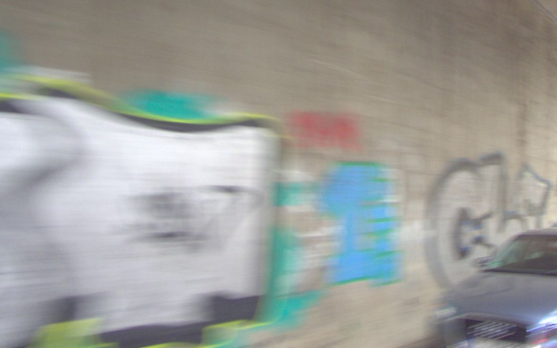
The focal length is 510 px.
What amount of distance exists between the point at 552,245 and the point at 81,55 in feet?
16.8

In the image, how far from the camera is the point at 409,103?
18.8 feet

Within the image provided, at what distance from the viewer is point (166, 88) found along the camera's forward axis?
368cm

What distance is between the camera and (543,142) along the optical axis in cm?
848

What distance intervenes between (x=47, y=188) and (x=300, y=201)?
6.67 feet

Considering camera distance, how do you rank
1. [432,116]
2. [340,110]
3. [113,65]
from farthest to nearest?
[432,116], [340,110], [113,65]

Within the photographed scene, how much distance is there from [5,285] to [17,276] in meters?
0.08

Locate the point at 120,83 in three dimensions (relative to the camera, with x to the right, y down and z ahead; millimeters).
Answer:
(-988, -544, 3482)

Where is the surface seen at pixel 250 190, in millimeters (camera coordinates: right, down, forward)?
(-209, 130, 4140)

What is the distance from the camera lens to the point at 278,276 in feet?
14.1

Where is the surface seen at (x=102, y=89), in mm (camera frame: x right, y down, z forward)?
(-1069, -493, 3405)

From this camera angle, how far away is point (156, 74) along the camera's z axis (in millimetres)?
3651

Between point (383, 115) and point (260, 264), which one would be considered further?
point (383, 115)

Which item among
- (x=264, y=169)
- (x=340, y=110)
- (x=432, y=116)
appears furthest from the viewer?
(x=432, y=116)

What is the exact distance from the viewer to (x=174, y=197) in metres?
3.66

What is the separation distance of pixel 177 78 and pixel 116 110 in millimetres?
511

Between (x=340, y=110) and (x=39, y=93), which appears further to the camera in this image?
(x=340, y=110)

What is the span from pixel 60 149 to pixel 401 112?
11.8ft

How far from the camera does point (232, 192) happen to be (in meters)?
4.01

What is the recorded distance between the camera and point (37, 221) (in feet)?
9.91

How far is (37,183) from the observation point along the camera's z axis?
3.10m

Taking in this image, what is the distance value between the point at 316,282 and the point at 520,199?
478cm

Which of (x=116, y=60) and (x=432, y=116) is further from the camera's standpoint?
(x=432, y=116)
